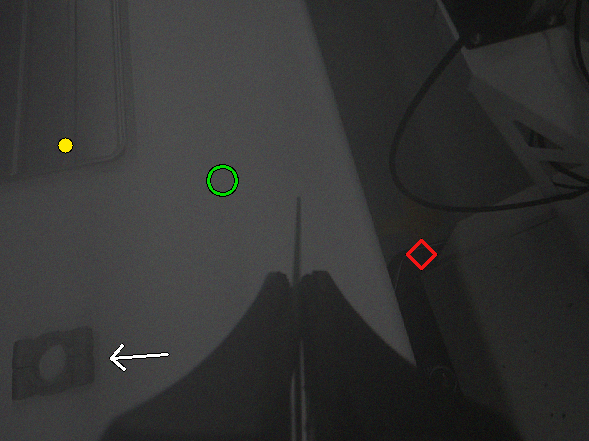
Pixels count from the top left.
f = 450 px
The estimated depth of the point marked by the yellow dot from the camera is 15.4 in.
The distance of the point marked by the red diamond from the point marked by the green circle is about 28.5 in.
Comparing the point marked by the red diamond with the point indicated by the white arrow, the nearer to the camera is the point indicated by the white arrow.
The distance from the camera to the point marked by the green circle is 14.6 in.
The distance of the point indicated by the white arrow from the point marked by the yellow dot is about 7.3 in.
